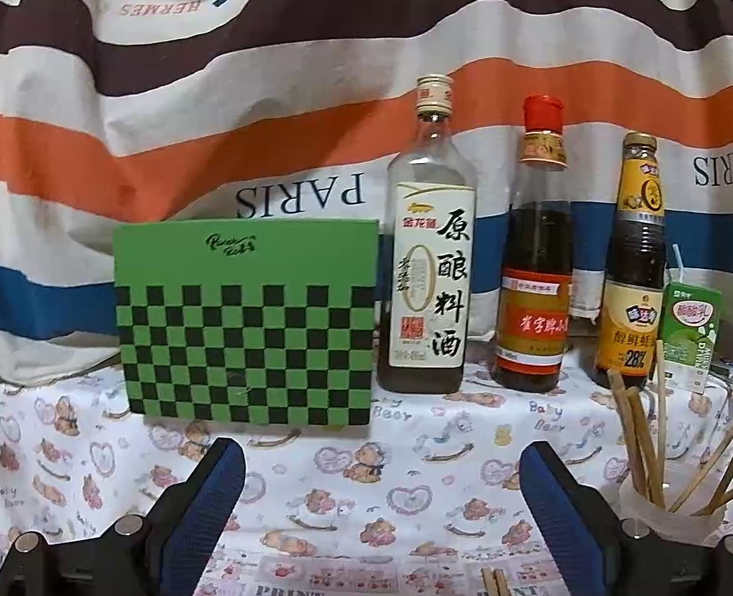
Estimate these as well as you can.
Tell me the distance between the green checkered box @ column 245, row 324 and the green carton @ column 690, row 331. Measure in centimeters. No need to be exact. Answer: Estimated: 41 centimeters.
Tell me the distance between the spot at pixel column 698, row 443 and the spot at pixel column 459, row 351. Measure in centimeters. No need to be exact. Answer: Estimated: 31 centimeters.
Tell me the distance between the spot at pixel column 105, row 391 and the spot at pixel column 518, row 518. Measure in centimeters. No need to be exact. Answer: Estimated: 37 centimeters.
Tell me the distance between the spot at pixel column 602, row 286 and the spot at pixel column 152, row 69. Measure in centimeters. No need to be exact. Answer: Estimated: 46 centimeters.
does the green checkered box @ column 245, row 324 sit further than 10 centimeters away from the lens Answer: Yes
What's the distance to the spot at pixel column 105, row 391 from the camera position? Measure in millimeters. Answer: It's 268 millimeters away.
